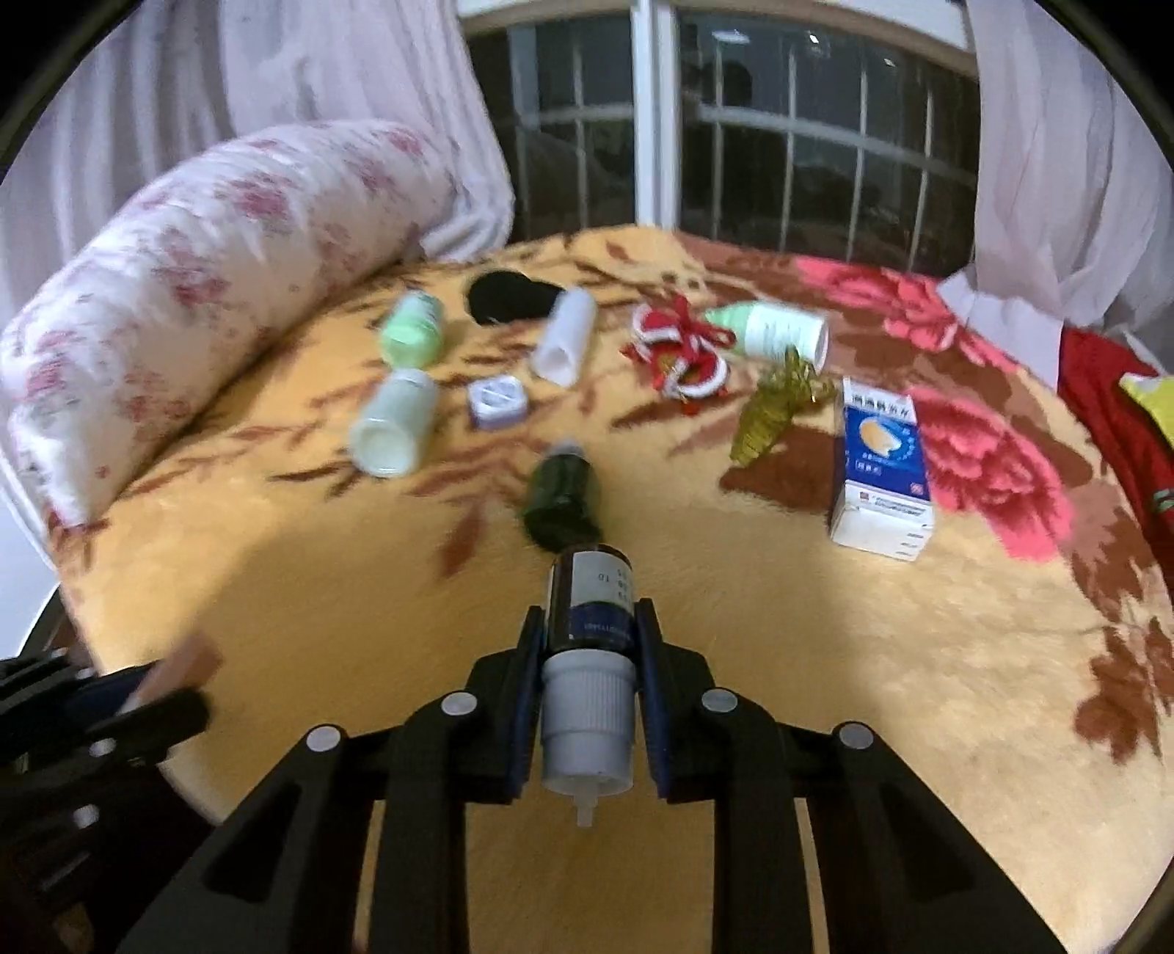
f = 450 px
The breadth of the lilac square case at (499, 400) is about 37 millimetres.
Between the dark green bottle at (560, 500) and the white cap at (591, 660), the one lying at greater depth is the dark green bottle.
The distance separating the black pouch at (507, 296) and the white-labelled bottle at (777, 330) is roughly 229 millimetres.
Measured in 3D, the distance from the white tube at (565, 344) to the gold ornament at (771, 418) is 141 millimetres.
